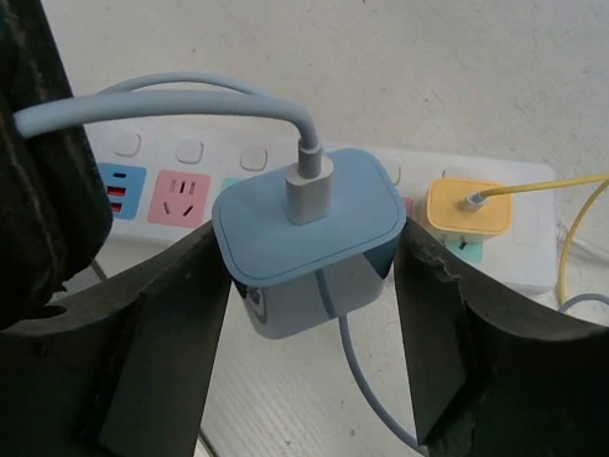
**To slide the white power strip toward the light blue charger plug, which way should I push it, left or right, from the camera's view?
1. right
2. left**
1. right

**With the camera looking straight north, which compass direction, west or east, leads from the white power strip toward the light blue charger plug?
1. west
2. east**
2. east

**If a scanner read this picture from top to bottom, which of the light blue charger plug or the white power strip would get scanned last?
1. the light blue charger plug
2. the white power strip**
1. the light blue charger plug

